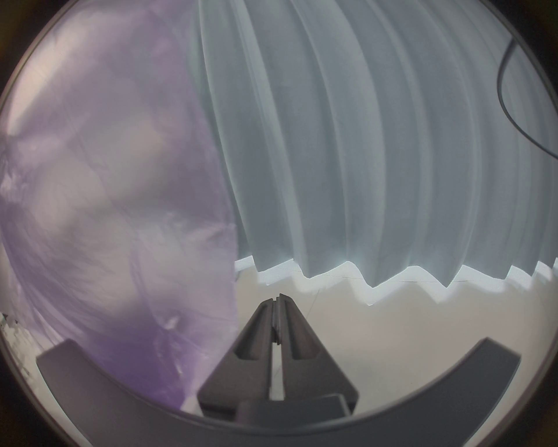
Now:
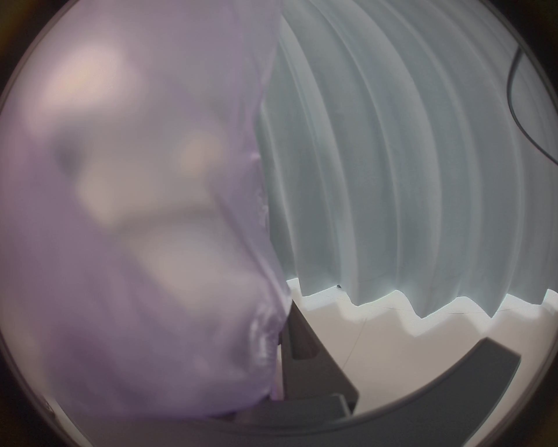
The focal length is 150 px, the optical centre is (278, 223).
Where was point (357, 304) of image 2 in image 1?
[308, 276]
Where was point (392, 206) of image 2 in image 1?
[337, 179]
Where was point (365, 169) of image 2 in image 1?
[308, 143]
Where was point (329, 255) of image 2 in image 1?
[280, 230]
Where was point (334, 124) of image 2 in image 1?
[277, 98]
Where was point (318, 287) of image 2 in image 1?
[272, 262]
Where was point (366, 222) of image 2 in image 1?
[311, 196]
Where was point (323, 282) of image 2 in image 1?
[277, 257]
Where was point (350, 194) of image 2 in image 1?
[293, 168]
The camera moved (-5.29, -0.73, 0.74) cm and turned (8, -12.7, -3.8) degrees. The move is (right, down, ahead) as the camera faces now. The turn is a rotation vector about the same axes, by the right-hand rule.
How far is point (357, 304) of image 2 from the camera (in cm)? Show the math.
In image 1: (308, 276)
Lens distortion: too large to triangulate
Depth by eye ≈ 37.5 cm
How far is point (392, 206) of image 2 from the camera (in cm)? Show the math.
In image 1: (337, 179)
Lens distortion: too large to triangulate
Depth by eye ≈ 32.3 cm
